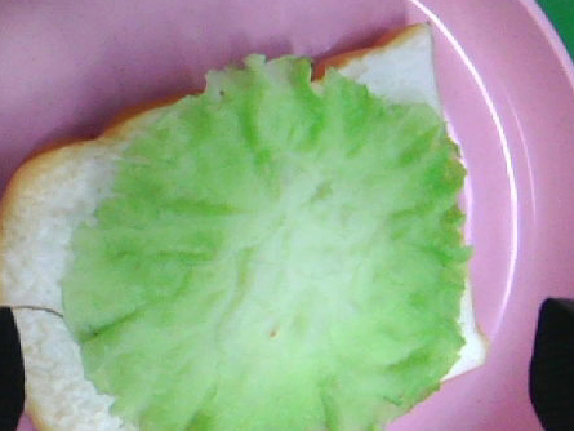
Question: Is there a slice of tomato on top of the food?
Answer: No, there is no tomato on top of the food.

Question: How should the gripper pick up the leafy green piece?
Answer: Gently, to avoid tearing it.

Question: How far off is the lettuce seen at [267, 300] from whoever took this picture? A rough figure will do. Don't use digits.
Answer: Seventeen centimetres

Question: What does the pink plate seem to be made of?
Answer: It seems to be made of plastic.

